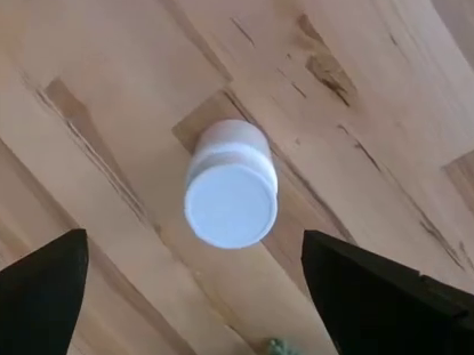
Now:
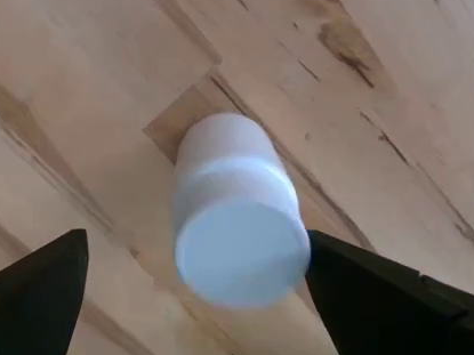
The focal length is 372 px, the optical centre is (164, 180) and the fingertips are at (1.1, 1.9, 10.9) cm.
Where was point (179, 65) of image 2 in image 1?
[201, 82]
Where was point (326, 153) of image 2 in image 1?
[312, 156]
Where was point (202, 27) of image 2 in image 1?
[220, 56]
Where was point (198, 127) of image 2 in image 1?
[212, 129]
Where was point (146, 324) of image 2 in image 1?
[163, 295]
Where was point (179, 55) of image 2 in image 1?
[201, 74]
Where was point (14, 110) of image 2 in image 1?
[75, 109]
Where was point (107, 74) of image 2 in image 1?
[147, 86]
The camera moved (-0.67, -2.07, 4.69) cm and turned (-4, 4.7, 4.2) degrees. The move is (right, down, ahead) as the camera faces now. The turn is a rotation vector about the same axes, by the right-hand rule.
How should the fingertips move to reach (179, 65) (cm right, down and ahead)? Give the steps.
In image 1: (201, 82)
Lens distortion: small
Without the rotation = (201, 82) rotated by (4, -4.7, -4.2) degrees = (162, 53)
Disparity in x = 162 - 179 = -17 px
Pixels from centre = 162 - 164 = -2 px
Depth = (focal length * move right - pixels from centre * move ahead) / disparity = (372 * (-0.67) - (-2) * 4.69) / (-17) = (-249.24 - (-9.38)) / (-17) = -239.86 / (-17) = 14.1 cm
Right of the camera = (x - centre x) * depth / focal length = (179 - 164) * 14.1 / 372 = 0.6 cm
Down from the camera = (y - centre y) * depth / focal length = (65 - 180) * 14.1 / 372 = -4.4 cm
Offset = (right, down, depth) - fingertips = (0.6, -4.4, 14.1) - (1.1, 1.9, 10.9) = (-0.5, -6.3, 3.2) cm
Would closing now pinch that exact spot? no
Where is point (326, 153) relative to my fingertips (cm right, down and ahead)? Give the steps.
In image 1: (312, 156)
Lens distortion: small
Without the rotation = (312, 156) rotated by (4, -4.7, -4.2) degrees = (276, 121)
Disparity in x = 276 - 326 = -50 px
Pixels from centre = 276 - 164 = 112 px
Depth = (focal length * move right - pixels from centre * move ahead) / disparity = (372 * (-0.67) - 112 * 4.69) / (-50) = (-249.24 - 525.28) / (-50) = -774.52 / (-50) = 15.5 cm
Right of the camera = (x - centre x) * depth / focal length = (326 - 164) * 15.5 / 372 = 6.8 cm
Down from the camera = (y - centre y) * depth / focal length = (153 - 180) * 15.5 / 372 = -1.1 cm
Offset = (right, down, depth) - fingertips = (6.8, -1.1, 15.5) - (1.1, 1.9, 10.9) = (5.7, -3.0, 4.6) cm
Would closing now pinch that exact spot? no
